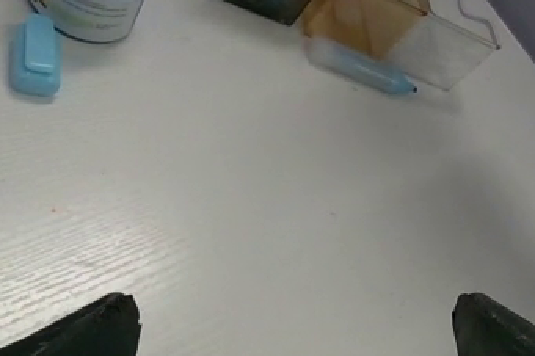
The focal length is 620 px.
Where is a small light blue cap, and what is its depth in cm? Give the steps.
Pixel: (36, 41)
Edges: (11, 54), (58, 54)
Size in pixels = 58 − 11 = 47 px
Physical size ≈ 2.4 cm
Depth = focal length × physical size / size in pixels = 620 × 2.4 / 47 = 31.7 cm
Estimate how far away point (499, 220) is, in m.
0.505
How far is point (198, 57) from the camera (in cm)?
40.9
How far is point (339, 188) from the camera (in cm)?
42.0
